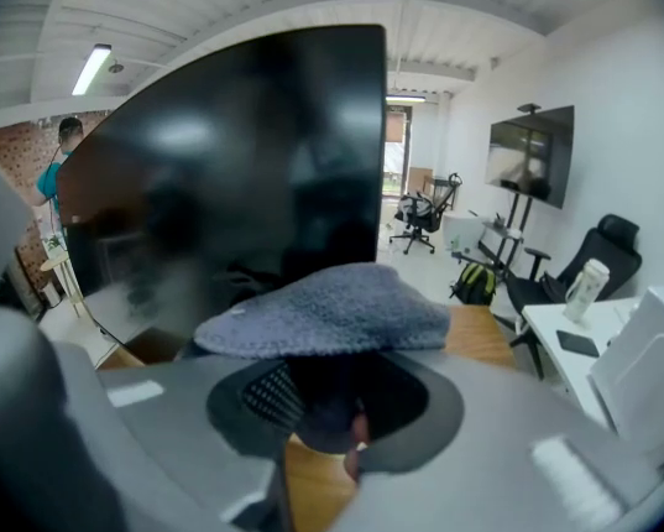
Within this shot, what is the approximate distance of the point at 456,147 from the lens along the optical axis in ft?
9.342

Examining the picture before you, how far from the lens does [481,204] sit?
223.7cm

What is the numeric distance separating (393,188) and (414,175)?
709 mm

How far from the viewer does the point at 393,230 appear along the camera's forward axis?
287.7 cm

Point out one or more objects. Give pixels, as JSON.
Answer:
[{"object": "cloth", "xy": [330, 308]}]

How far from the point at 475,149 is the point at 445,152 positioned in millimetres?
1372

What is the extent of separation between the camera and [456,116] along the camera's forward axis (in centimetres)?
263.2

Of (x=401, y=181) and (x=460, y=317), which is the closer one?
(x=460, y=317)

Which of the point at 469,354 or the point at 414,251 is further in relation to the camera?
the point at 414,251

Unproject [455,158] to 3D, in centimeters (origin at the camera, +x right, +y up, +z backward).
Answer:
(249.9, 210.6, -294.6)

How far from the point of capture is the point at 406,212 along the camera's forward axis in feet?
6.608

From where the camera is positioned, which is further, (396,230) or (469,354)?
(396,230)

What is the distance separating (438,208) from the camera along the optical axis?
188.8 cm

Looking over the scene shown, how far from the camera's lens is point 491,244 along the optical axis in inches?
77.94

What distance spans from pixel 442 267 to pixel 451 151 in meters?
2.977

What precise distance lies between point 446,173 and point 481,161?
1.406 meters

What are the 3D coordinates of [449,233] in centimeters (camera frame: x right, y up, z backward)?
(161.9, 42.5, -227.5)

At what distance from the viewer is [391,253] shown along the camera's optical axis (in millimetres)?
2262
